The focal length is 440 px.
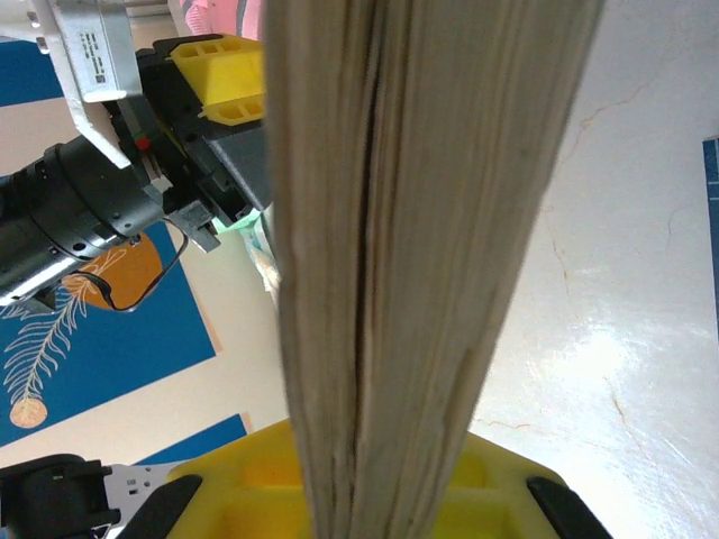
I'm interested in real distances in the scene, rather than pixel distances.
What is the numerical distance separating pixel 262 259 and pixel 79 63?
1.820 feet

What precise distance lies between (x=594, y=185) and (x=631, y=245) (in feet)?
0.100

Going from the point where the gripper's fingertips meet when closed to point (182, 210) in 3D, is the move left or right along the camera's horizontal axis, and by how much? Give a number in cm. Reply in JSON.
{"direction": "left", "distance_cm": 8.7}

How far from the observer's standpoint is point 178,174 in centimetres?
21.9

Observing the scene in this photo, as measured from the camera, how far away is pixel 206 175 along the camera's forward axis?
0.218 metres

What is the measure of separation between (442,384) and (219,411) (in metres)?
0.880

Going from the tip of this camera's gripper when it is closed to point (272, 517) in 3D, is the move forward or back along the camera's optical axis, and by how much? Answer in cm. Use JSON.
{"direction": "back", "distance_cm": 3.4}

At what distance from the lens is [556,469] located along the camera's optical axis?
0.941 ft

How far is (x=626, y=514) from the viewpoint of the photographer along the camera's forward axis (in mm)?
247

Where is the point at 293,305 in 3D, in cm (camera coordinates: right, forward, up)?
(-0.8, 5.4, -0.5)

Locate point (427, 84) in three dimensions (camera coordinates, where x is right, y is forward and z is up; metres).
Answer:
(0.008, 0.048, 0.020)

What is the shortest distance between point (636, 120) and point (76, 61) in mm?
216

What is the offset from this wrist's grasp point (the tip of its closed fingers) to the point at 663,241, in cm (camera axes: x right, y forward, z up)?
(12.4, 8.4, 4.5)

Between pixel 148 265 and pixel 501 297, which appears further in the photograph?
pixel 148 265

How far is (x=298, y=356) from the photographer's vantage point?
0.184 feet

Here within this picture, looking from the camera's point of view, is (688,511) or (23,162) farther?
(23,162)

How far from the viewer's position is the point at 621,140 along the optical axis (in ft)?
0.585

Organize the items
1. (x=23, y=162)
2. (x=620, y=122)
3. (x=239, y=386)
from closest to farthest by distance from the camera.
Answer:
(x=620, y=122) → (x=23, y=162) → (x=239, y=386)

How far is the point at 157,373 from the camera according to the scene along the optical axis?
0.802m

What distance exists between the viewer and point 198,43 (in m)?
0.235

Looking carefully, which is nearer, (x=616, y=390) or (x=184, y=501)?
(x=184, y=501)

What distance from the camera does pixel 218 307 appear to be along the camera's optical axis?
84.9 centimetres

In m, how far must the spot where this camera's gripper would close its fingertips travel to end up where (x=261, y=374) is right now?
0.840

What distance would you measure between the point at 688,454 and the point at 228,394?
0.790m

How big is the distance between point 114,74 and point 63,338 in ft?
2.355

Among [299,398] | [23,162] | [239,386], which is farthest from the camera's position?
[239,386]

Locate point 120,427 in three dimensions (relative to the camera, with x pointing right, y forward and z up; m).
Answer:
(-0.415, 0.770, -0.282)
